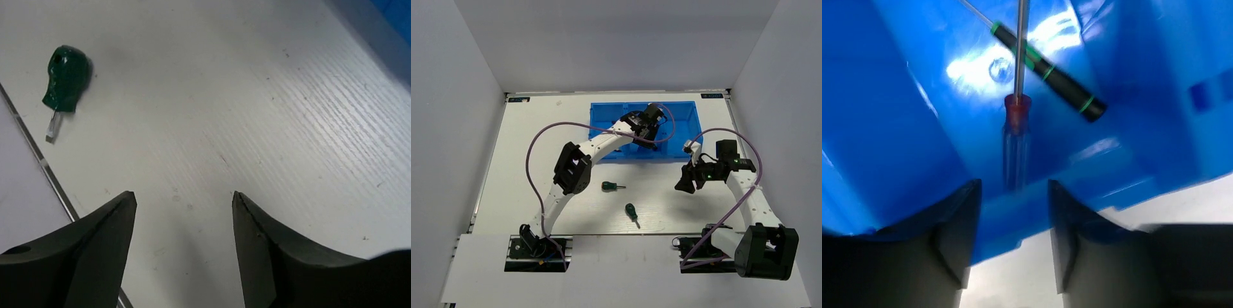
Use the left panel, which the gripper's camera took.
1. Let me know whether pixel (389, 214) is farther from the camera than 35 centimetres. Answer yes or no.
no
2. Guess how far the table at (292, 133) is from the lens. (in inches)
about 9.1 inches
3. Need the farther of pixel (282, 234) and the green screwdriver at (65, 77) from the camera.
the green screwdriver at (65, 77)
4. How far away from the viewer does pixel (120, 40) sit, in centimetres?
about 27.6 centimetres
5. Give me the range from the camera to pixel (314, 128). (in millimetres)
about 228 millimetres
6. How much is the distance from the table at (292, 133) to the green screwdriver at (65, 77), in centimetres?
about 20.5 centimetres
